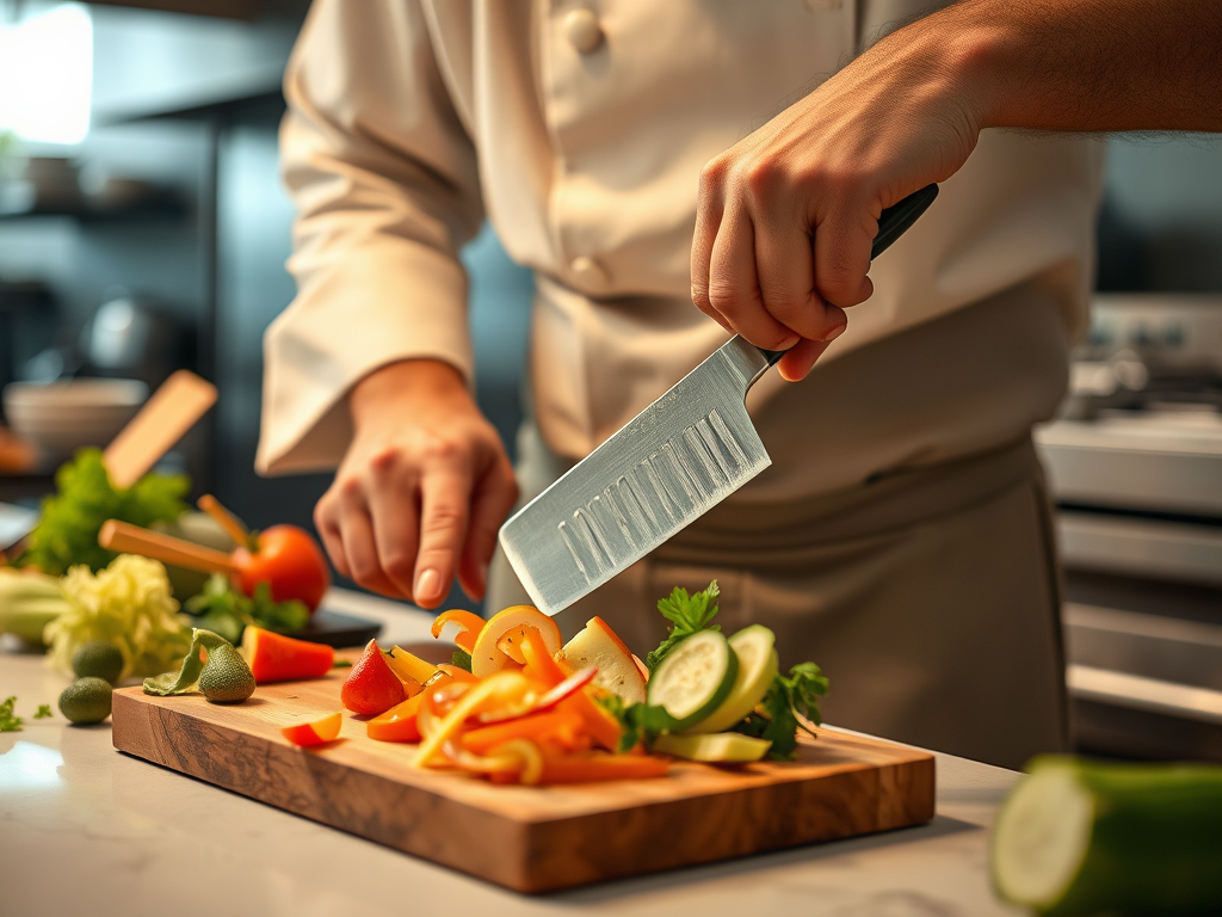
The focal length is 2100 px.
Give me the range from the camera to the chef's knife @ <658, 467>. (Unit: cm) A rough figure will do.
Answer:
Somewhere near 113 centimetres.
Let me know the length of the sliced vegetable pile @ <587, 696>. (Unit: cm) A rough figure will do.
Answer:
It's about 26 centimetres long.
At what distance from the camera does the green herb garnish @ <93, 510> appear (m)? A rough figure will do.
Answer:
Roughly 1.52 metres.
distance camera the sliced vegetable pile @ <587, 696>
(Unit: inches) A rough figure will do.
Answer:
Its depth is about 40 inches.
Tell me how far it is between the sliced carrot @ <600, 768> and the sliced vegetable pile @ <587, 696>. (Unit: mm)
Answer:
roughly 50 millimetres
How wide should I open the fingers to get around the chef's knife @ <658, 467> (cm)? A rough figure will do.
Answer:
About 6 centimetres across.
